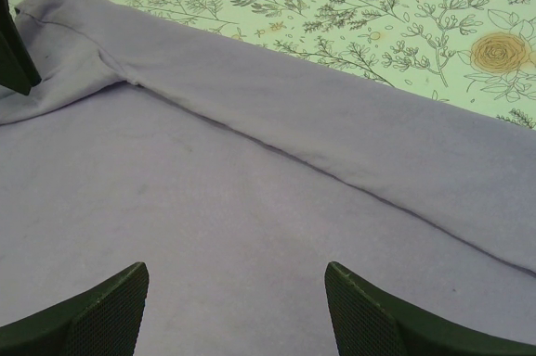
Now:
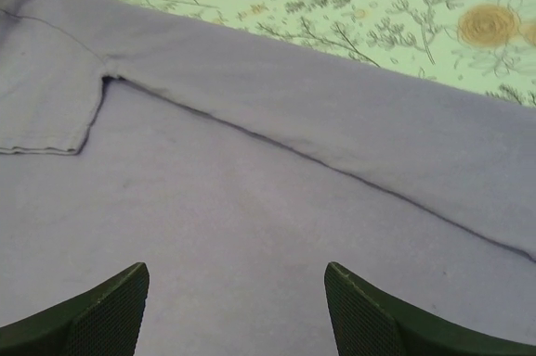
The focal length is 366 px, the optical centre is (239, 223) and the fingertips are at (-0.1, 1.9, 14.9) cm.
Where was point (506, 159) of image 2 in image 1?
[516, 181]
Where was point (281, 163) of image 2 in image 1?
[295, 176]
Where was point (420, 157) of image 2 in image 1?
[432, 176]
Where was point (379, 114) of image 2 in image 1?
[393, 133]
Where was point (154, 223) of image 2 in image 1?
[168, 230]
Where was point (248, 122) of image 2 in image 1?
[264, 135]
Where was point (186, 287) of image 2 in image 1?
[197, 294]
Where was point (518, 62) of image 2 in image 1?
[529, 88]
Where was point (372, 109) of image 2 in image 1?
[386, 128]
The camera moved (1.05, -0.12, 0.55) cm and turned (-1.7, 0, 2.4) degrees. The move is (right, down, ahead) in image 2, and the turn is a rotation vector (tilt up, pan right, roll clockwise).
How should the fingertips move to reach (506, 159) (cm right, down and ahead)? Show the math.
In image 1: (516, 181)
Lens distortion: small
Without the rotation = (516, 181) rotated by (1.7, 0, -2.4) degrees = (515, 158)
Disparity in x = 515 − 506 = 9 px, too small to triangulate
Estimated depth ≈ 24.0 cm
Right of the camera ≈ 17.8 cm
Down from the camera ≈ -4.3 cm
From the fingertips = (right, down, depth) − fingertips = (17.8, -4.3, 24.0) − (-0.1, 1.9, 14.9) = (17.9, -6.2, 9.1) cm
Would closing now pinch that exact spot? no
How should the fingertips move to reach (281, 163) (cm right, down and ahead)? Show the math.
In image 1: (295, 176)
Lens distortion: small
Without the rotation = (295, 176) rotated by (1.7, 0, -2.4) degrees = (293, 163)
Disparity in x = 293 − 281 = 12 px
Pixels from centre = 293 − 239 = 54 px
Depth = (focal length × move right − pixels from centre × move ahead) / disparity = (366 × 1.05 − 54 × 0.55) / 12 = (384.3 − 29.7) / 12 = 354.6 / 12 = 29.6 cm
Right of the camera = (x − centre x) × depth / focal length = (281 − 239) × 29.6 / 366 = 3.4 cm
Down from the camera = (y − centre y) × depth / focal length = (163 − 223) × 29.6 / 366 = -4.9 cm
From the fingertips = (right, down, depth) − fingertips = (3.4, -4.9, 29.6) − (-0.1, 1.9, 14.9) = (3.5, -6.8, 14.7) cm
Would closing now pinch that exact spot? no
